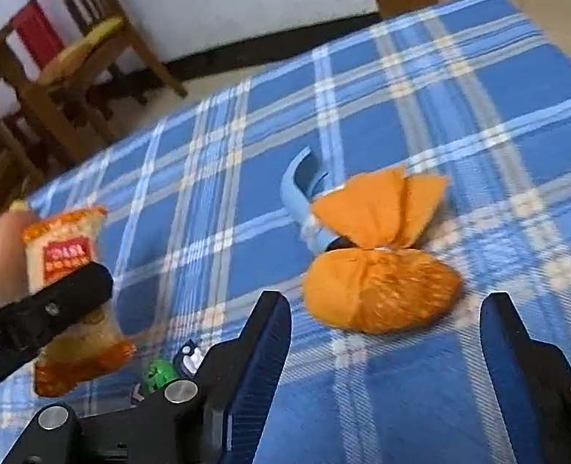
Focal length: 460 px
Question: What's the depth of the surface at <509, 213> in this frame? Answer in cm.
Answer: ~16.7 centimeters

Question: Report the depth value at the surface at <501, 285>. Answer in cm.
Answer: ~15.1 centimeters

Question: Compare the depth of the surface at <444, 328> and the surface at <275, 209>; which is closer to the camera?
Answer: The surface at <444, 328>

